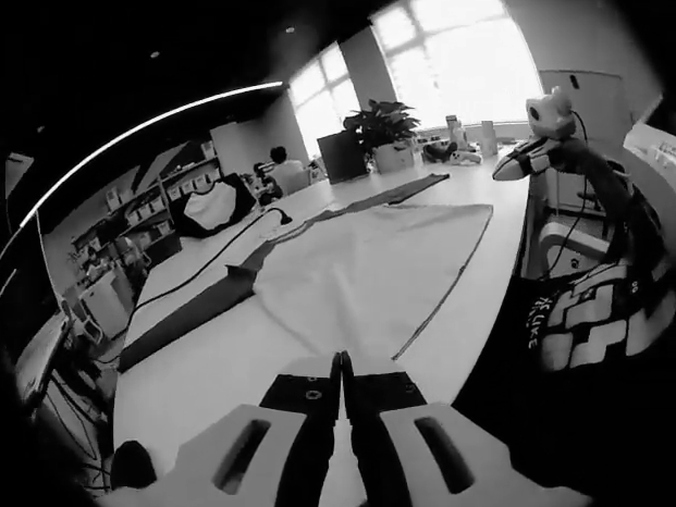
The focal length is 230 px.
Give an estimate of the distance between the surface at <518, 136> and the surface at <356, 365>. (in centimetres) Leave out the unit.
252.2
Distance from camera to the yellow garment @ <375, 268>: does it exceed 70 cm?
No
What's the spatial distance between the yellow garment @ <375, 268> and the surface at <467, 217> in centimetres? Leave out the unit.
20.0
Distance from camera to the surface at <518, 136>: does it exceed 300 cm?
No
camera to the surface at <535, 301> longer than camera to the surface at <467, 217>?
No
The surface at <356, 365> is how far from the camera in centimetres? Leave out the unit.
9.4
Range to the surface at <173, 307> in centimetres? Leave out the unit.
37.8
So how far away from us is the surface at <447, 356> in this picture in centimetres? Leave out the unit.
15.2
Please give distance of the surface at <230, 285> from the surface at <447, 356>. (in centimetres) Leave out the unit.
37.0
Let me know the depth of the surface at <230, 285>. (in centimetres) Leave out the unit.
38.7
